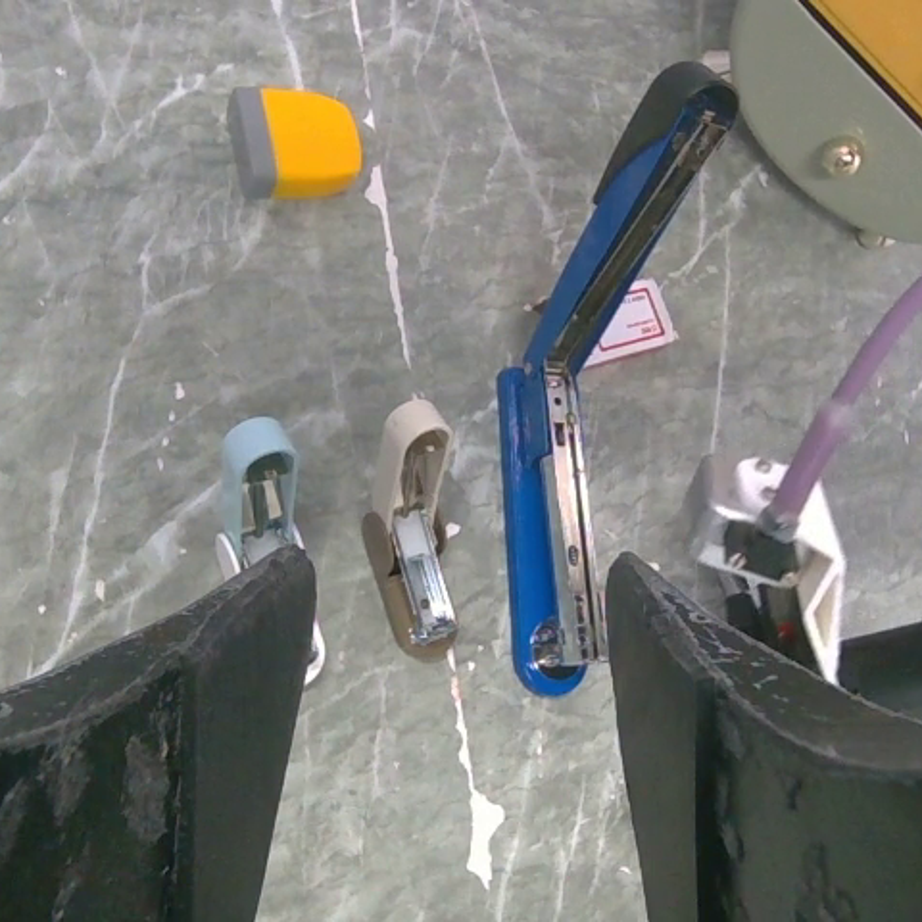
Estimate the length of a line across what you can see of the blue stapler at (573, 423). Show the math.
Actual span ≈ 24.9 cm
Edges: (515, 668), (657, 78)
Span in the image = sqrt((657 - 515)^2 + (668 - 78)^2) = 607 px
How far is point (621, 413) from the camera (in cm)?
43.0
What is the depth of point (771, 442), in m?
0.475
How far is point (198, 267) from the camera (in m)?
0.346
